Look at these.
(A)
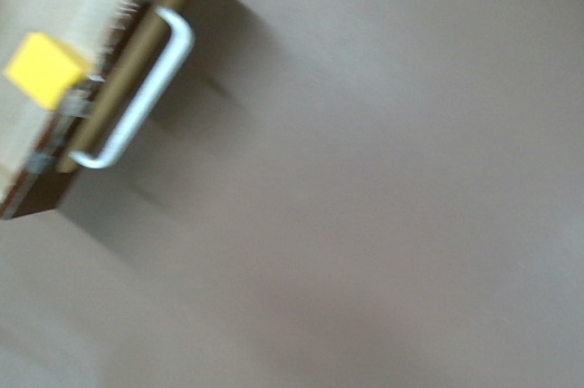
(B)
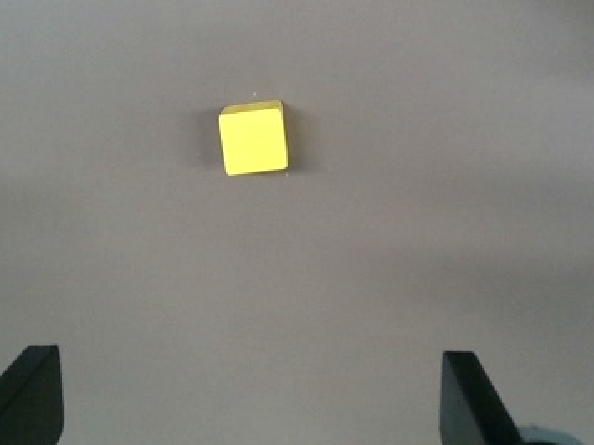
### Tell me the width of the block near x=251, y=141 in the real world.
5.4 cm

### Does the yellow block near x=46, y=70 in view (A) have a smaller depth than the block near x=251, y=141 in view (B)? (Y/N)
Y

